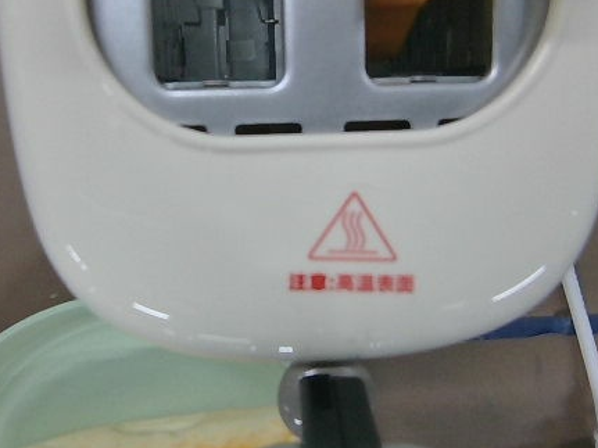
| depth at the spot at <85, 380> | 29.1 cm |
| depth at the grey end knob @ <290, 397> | 16.2 cm |
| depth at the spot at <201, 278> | 12.9 cm |
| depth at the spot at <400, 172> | 12.8 cm |
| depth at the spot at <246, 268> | 12.9 cm |
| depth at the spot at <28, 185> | 12.8 cm |
